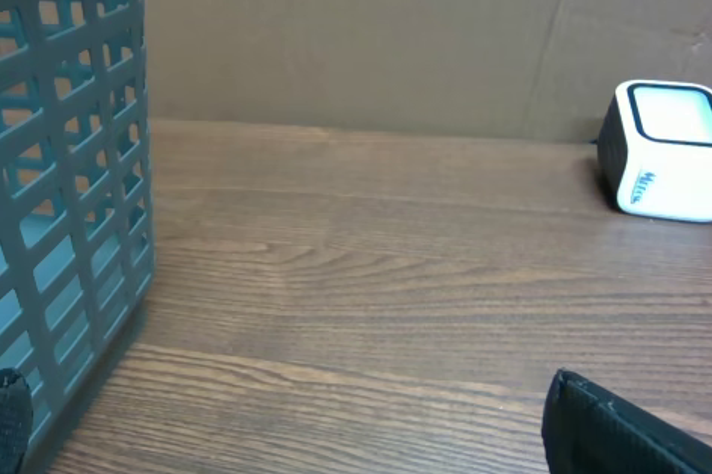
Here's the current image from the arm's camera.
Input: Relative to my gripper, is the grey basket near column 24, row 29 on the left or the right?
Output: Left
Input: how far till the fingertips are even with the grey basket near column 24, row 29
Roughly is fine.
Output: Roughly 4 in
